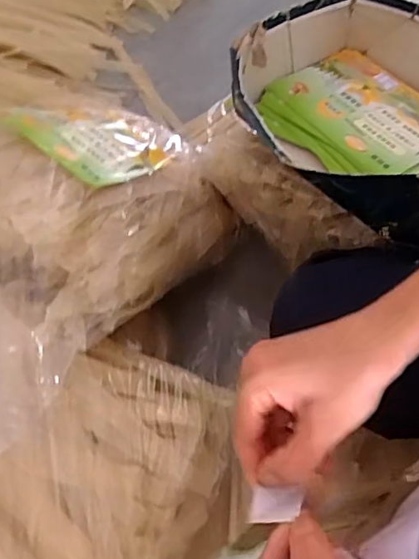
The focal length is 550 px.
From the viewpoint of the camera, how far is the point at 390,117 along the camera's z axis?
59.0cm

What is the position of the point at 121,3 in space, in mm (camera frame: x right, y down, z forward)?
(-181, -561, 1059)

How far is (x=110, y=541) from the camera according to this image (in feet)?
1.563

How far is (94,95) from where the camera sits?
941mm

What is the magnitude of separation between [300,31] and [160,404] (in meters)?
0.446

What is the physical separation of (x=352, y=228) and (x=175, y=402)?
243mm

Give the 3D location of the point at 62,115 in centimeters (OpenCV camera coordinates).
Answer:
(-17.7, -20.2, 66.3)

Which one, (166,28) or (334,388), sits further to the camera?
(166,28)

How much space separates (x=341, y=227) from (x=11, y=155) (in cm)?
36.1

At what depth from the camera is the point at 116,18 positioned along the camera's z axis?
3.431 ft

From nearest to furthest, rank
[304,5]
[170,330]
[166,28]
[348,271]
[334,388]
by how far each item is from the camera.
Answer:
[334,388] → [348,271] → [304,5] → [170,330] → [166,28]

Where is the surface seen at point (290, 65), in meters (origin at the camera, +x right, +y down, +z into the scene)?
(0.102, -0.273, 0.653)

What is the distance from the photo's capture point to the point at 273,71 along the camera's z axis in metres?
0.651

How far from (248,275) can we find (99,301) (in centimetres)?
24.8

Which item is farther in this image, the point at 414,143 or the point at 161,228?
the point at 161,228

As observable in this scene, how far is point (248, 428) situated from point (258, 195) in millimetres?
341

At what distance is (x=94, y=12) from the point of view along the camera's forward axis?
1.036m

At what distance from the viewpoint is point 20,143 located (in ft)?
2.001

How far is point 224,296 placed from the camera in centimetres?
72.5

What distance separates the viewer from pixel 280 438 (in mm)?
358

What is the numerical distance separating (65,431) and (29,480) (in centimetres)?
4.1

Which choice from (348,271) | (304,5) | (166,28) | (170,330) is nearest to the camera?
(348,271)

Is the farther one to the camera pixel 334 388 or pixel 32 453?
pixel 32 453
